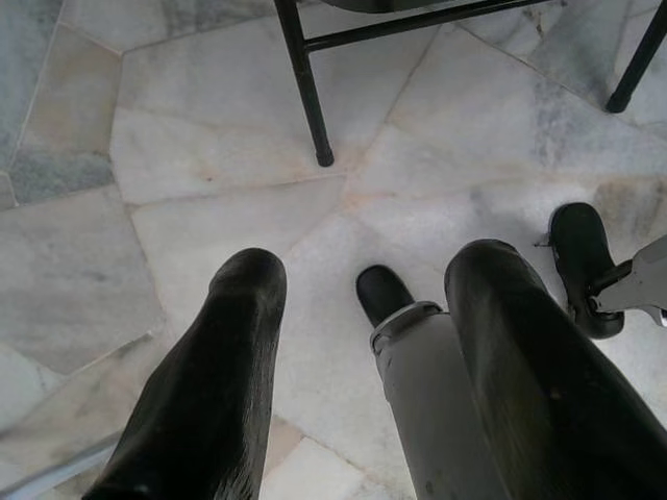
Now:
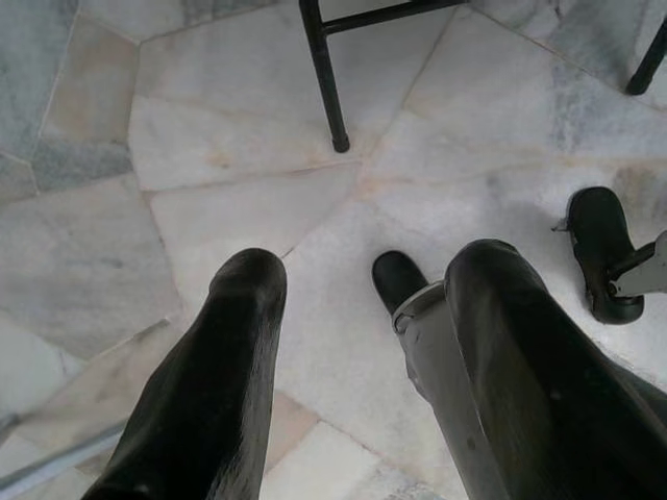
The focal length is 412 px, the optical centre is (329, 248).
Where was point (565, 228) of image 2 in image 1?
[547, 244]
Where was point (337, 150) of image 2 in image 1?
[321, 164]
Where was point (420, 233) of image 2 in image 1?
[404, 248]
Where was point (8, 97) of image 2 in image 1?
out of view
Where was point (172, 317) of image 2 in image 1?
[155, 331]
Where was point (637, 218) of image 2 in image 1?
[617, 233]
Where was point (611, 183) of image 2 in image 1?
[592, 199]
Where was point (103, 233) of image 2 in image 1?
[84, 246]
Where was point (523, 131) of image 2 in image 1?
[506, 147]
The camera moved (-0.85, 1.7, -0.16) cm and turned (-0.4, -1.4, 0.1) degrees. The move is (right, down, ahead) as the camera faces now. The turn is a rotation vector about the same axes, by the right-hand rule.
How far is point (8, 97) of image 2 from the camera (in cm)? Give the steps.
Match in image 1: out of view, so can't triangulate
Depth by eye ≈ 65.2 cm
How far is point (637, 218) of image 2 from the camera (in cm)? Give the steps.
Match in image 1: (617, 233)
Lens distortion: too large to triangulate
Depth by eye ≈ 56.6 cm
